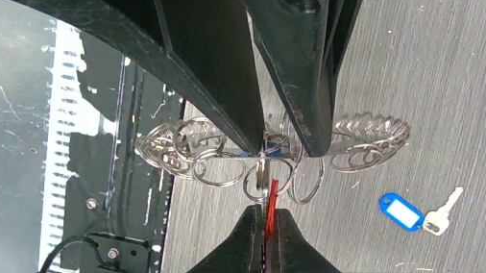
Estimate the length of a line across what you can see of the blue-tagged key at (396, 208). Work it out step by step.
Real size ≈ 4.8 cm
Edges: (382, 197), (421, 227)
Size in the image = √((421 - 382)² + (227 - 197)²) = 49 px
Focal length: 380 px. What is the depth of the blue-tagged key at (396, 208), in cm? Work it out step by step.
Distance from the camera = focal length × real size / size in the image = 380 × 4.8 / 49 = 37.2 cm
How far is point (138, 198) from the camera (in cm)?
38.2
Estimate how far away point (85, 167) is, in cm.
37.6
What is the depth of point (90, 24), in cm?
8.6
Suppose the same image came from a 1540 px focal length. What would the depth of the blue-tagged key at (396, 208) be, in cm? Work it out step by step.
Distance from the camera = focal length × real size / size in the image = 1540 × 4.8 / 49 = 150.9 cm
